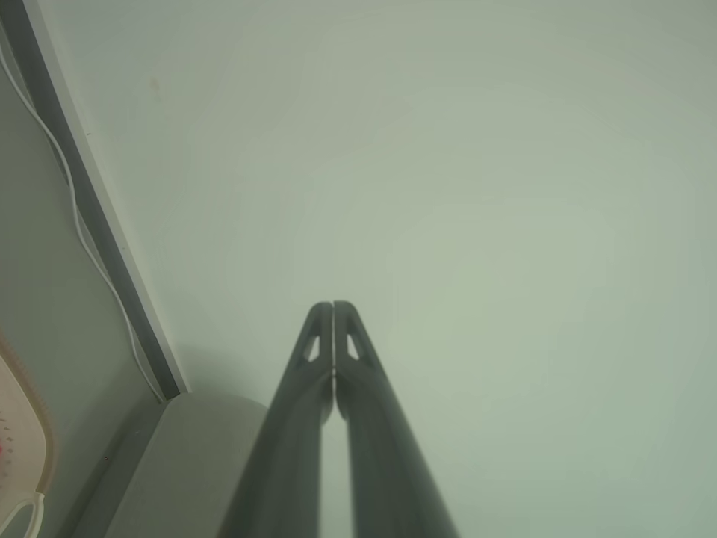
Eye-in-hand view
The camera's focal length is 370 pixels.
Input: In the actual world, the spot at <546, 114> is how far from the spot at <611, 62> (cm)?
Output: 10.9 centimeters
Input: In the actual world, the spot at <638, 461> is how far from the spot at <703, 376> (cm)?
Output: 30.4 centimeters
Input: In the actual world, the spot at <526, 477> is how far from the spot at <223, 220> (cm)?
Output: 104.7 centimeters
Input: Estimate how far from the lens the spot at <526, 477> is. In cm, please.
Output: 100.8 centimeters
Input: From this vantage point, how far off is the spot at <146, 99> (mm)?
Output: 571 millimeters
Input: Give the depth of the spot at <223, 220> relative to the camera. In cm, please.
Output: 67.3 centimeters
